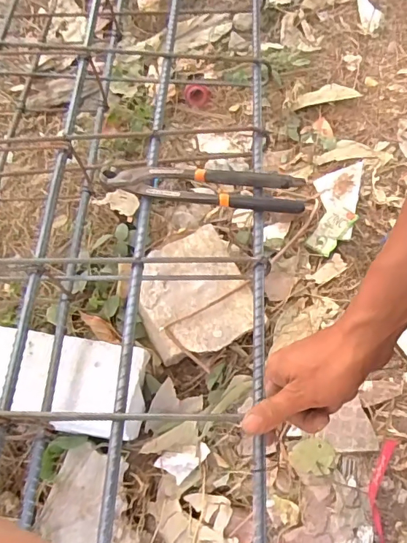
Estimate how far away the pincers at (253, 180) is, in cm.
50.7
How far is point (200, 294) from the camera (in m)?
0.599
